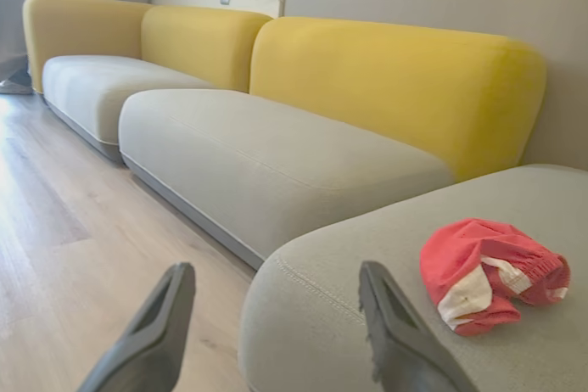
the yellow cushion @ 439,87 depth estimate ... 1.159 m
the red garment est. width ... 0.129 m
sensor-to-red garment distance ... 0.431 m
